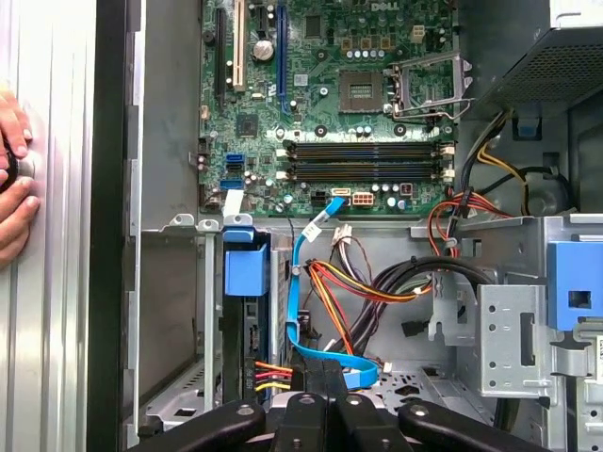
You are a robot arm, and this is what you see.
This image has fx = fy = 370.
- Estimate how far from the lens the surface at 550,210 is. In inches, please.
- It's roughly 13.6in from the lens.
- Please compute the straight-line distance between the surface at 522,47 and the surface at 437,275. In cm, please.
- Estimated: 17.2cm.
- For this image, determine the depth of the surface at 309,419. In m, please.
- Close to 0.099m.
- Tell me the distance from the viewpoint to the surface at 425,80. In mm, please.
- That's 353mm.
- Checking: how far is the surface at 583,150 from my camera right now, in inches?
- Depth: 13.0in.
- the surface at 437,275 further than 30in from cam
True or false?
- false
